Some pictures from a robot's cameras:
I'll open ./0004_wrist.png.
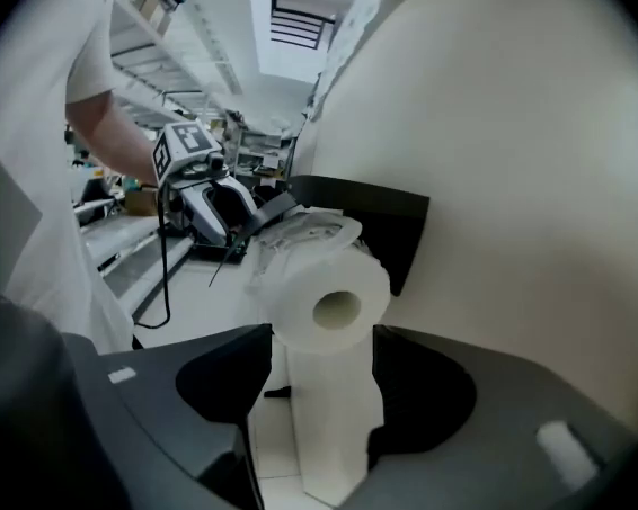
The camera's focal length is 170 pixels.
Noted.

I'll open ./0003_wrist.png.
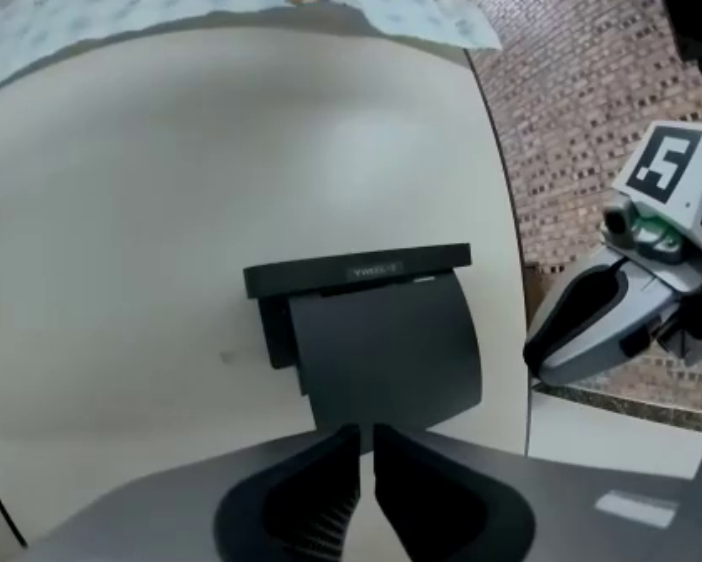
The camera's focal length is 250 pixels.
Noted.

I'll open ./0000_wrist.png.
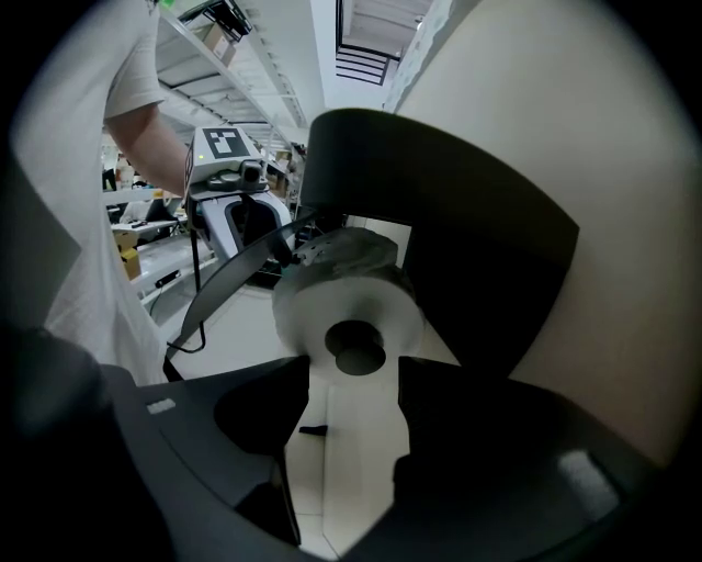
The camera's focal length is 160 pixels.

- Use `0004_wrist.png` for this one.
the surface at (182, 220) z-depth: 21cm.
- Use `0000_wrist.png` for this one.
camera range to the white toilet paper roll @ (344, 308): 9cm.
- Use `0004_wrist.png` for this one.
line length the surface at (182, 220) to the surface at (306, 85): 305cm.
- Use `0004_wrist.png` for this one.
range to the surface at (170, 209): 20cm.
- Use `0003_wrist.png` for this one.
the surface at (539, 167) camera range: 162cm.
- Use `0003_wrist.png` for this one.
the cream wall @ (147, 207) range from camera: 22cm.
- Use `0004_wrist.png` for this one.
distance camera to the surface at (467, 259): 10cm.
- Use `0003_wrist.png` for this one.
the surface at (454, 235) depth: 32cm.
